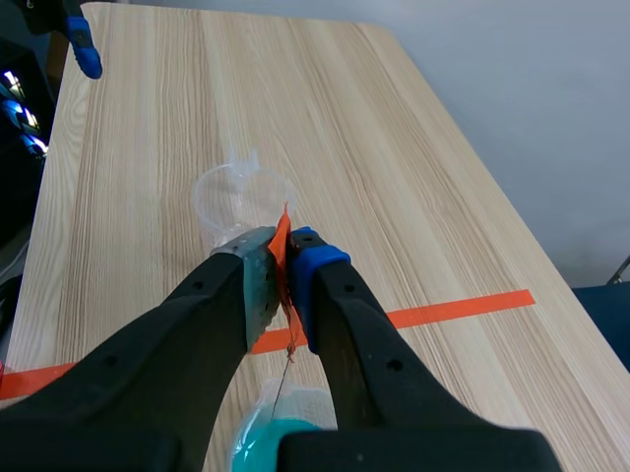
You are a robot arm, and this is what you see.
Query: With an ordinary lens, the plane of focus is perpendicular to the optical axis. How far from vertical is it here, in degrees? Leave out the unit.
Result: 52
